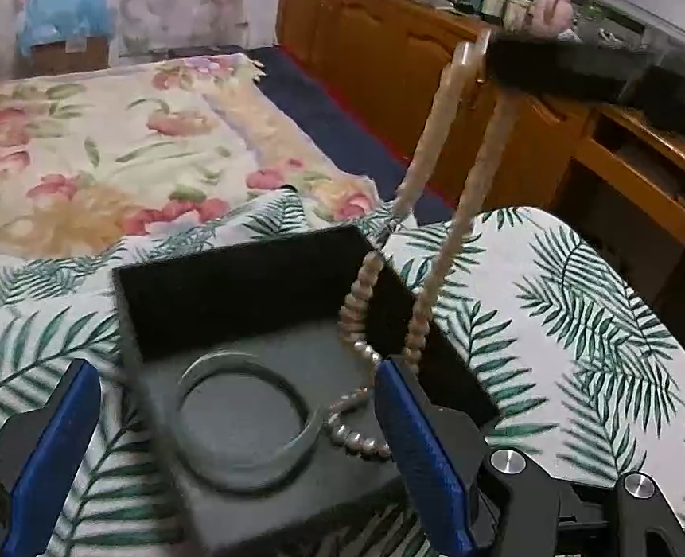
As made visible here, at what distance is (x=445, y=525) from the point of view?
0.256 feet

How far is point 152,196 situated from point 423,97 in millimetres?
1092

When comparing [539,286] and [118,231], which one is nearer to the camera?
[539,286]

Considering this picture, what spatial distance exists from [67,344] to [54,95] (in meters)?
1.03

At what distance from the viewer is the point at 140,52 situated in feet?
5.72

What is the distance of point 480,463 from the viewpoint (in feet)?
0.28

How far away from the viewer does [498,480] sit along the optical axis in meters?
0.08

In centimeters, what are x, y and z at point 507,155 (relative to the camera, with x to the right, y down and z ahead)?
(50.3, -35.0, 137.5)

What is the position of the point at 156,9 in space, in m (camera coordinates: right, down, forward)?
(-0.717, -1.096, 1.666)

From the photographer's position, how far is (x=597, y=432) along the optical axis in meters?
0.27

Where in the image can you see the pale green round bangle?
(243, 422)

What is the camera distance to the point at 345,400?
234mm

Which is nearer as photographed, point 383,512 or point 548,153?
point 383,512

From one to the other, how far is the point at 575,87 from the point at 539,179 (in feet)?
4.33

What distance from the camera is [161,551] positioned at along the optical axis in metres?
0.17

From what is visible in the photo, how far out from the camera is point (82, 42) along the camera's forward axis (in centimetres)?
143.2

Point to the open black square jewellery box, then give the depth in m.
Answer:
[239,286], 0.233 m

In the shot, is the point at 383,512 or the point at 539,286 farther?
the point at 539,286

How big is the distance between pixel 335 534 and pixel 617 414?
20.7 cm
